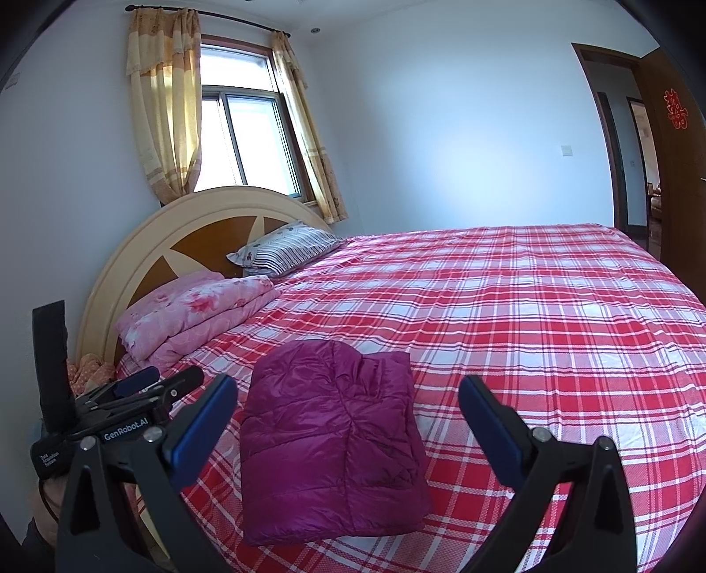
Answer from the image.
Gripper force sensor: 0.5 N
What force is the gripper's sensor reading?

The gripper's force sensor reads 0.5 N.

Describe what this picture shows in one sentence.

A gripper reaches toward a folded purple quilted garment on a bed with a red and white plaid cover, in a bedroom with a curtained window and an open door.

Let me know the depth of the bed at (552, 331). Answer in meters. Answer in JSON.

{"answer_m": 0.40}

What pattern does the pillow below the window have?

The pillow has a striped pattern.

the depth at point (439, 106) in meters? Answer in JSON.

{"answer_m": 1.72}

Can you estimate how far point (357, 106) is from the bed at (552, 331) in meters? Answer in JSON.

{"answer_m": 2.47}

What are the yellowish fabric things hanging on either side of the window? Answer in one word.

Curtains

